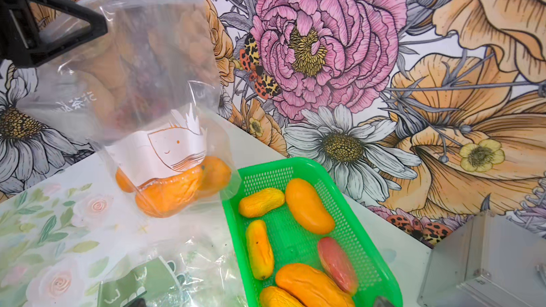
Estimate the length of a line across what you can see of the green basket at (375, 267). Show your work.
True size ≈ 26.4 cm
Opposite edges: (243, 284), (362, 226)
Apparent size = sqrt((362 - 243)^2 + (284 - 226)^2) = 132 px
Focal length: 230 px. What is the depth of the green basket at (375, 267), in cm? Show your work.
Distance = focal length * true size / apparent size = 230 * 26.4 / 132 = 46.0 cm
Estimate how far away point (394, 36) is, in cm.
39.0
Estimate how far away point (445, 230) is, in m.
0.522
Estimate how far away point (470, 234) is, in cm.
43.9
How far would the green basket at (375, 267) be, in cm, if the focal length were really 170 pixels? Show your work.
Distance = focal length * true size / apparent size = 170 * 26.4 / 132 = 34.0 cm
